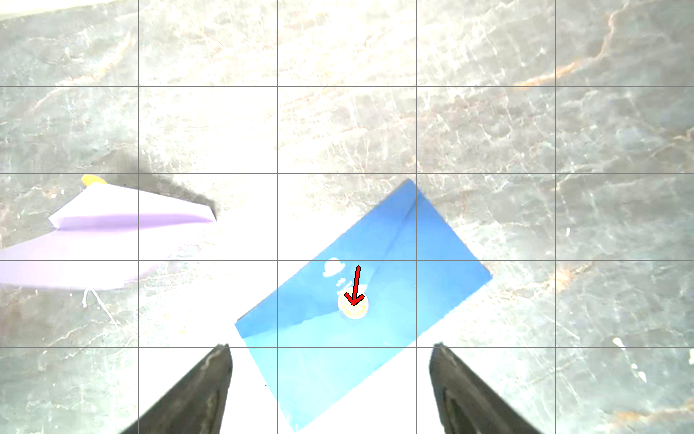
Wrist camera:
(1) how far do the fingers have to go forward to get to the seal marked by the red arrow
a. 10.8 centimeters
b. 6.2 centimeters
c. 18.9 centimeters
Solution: a
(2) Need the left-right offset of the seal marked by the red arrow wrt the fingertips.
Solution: Right 1.7 centimeters
